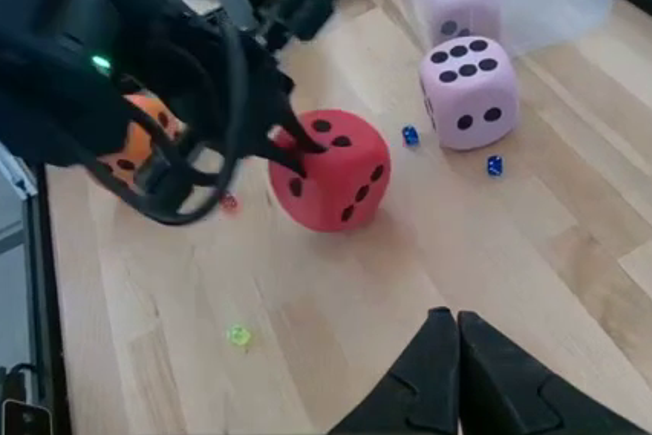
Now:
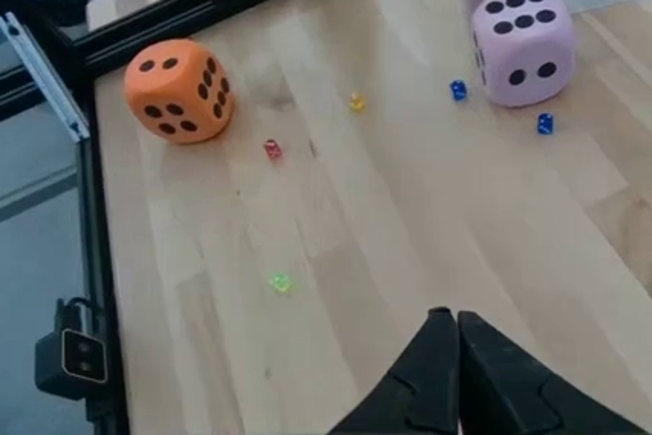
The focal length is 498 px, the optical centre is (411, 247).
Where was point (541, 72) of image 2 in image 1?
[487, 117]
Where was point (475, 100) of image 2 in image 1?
[426, 144]
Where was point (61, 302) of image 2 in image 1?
[3, 370]
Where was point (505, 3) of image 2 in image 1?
[449, 53]
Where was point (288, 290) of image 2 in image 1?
[246, 343]
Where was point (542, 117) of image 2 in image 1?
[491, 159]
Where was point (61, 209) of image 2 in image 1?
[6, 266]
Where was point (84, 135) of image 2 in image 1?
[32, 192]
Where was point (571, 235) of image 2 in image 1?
[525, 273]
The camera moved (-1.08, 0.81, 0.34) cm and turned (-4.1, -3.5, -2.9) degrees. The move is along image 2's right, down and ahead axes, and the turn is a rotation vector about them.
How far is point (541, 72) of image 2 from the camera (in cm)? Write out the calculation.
Same point in image 1: (487, 117)
Lens distortion: small
Without the rotation = (487, 117) rotated by (4.1, 3.5, 2.9) degrees = (528, 81)
Parallax in x = 528 - 541 = -13 px
Pixels from centre = 528 - 411 = 117 px
Depth = (focal length · move right - pixels from centre · move ahead) / parallax = (498 · (-1.08) - 117 · 0.34) / (-13) = (-537.84 - 39.78) / (-13) = -577.62 / (-13) = 44.4 cm
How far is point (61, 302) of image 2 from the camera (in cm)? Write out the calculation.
Same point in image 1: (3, 370)
Lens distortion: small
Without the rotation = (3, 370) rotated by (4.1, 3.5, 2.9) degrees = (52, 309)
Parallax in x = 52 - 61 = -9 px, too small to triangulate
Estimated depth ≈ 43.7 cm
